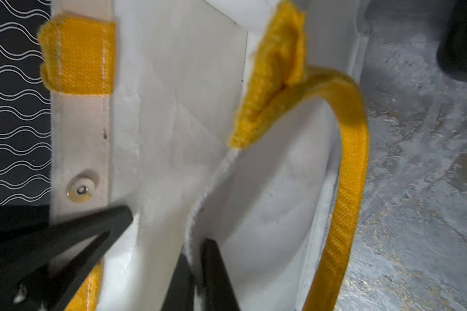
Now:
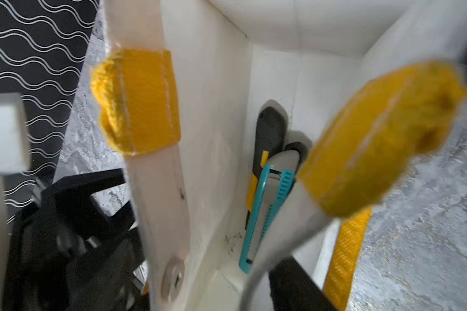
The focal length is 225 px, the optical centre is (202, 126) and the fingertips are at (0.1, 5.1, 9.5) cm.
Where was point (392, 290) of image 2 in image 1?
[385, 267]
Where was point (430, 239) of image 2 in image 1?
[418, 214]
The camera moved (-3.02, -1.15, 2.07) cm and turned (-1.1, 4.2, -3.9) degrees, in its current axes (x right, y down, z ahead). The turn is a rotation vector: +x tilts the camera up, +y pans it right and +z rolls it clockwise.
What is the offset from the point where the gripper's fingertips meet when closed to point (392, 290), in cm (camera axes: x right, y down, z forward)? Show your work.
In image 1: (385, 267)
Lens distortion: small
Without the rotation = (385, 267) rotated by (1.1, -4.2, 3.9) degrees = (348, 265)
Shift in x = 348 - 392 = -44 px
Pixels from centre = 348 - 202 = 146 px
Depth = (focal length × move right - pixels from centre × move ahead) / shift = (225 × (-3.02) - 146 × 2.07) / (-44) = (-679.5 - 302.22) / (-44) = -981.72 / (-44) = 22.3 cm
Right of the camera ≈ 18.9 cm
Down from the camera ≈ 15.2 cm
From the fingertips = (right, down, depth) - fingertips = (18.9, 15.2, 22.3) - (0.1, 5.1, 9.5) = (18.8, 10.1, 12.8) cm
Would closing now pinch that exact spot? no
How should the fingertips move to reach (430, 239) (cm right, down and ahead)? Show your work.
In image 1: (418, 214)
Lens distortion: small
Without the rotation = (418, 214) rotated by (1.1, -4.2, 3.9) degrees = (381, 217)
Shift in x = 381 - 430 = -49 px
Pixels from centre = 381 - 202 = 179 px
Depth = (focal length × move right - pixels from centre × move ahead) / shift = (225 × (-3.02) - 179 × 2.07) / (-49) = (-679.5 - 370.53) / (-49) = -1050.03 / (-49) = 21.4 cm
Right of the camera ≈ 21.8 cm
Down from the camera ≈ 10.0 cm
From the fingertips = (right, down, depth) - fingertips = (21.8, 10.0, 21.4) - (0.1, 5.1, 9.5) = (21.7, 4.9, 11.9) cm
Would closing now pinch that exact spot? no
